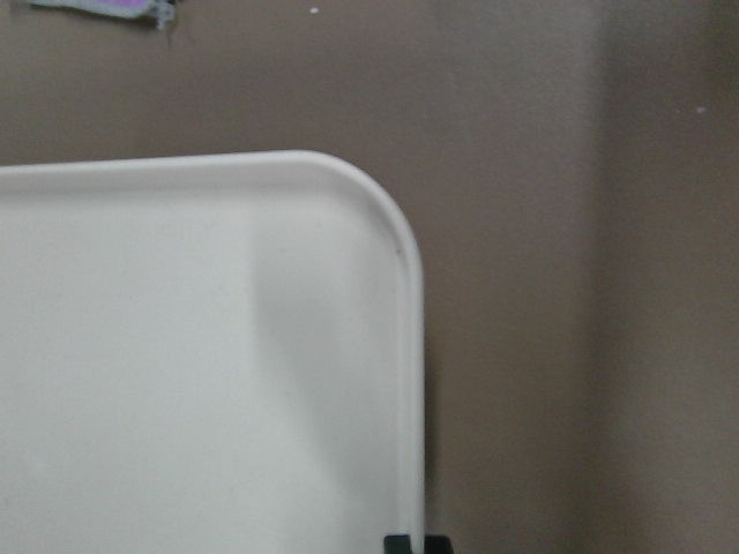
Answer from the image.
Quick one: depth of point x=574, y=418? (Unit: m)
I'd say 0.237 metres.
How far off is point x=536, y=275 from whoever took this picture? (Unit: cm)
About 23.5 centimetres.
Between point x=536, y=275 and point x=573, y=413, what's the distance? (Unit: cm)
Best guess: 6.4 centimetres.
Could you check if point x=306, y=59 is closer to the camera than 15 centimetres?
No.
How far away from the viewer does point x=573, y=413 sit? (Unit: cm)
Maybe 23.7 centimetres.
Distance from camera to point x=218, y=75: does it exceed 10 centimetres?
Yes.
